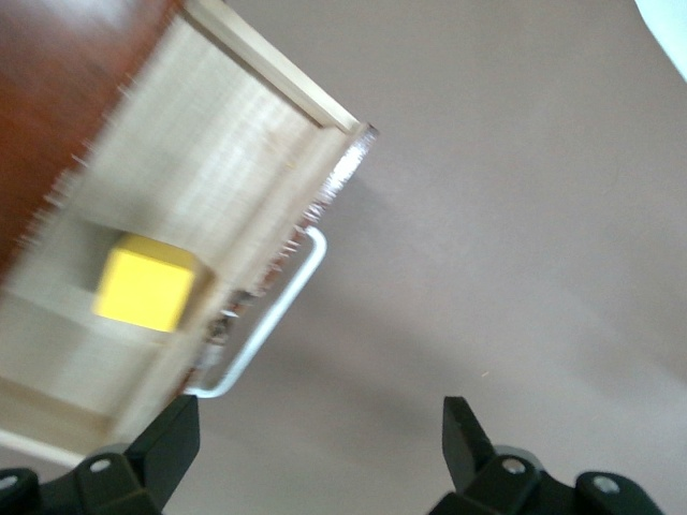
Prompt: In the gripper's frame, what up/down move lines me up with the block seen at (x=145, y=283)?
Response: Shift 3.2 centimetres up.

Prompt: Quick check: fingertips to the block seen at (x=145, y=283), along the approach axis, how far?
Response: Approx. 15.5 centimetres.

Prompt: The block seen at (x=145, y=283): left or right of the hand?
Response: Left, I think.

